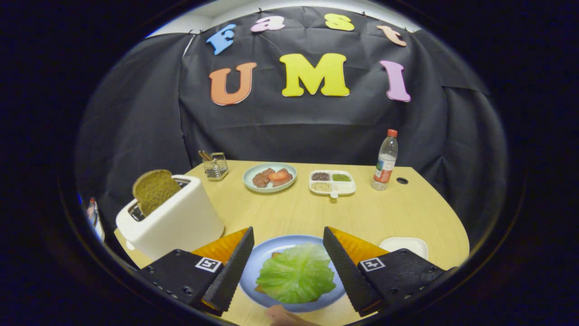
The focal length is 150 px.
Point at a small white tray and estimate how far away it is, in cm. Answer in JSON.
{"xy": [342, 187], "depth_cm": 47.0}
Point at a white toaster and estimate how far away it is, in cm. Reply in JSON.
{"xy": [182, 225], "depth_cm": 17.2}
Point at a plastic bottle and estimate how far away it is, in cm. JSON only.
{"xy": [389, 148], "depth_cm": 39.5}
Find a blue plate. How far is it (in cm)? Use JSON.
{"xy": [276, 245], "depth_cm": 26.0}
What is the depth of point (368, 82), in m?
0.584
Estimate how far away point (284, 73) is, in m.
0.639
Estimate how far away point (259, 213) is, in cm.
38.1
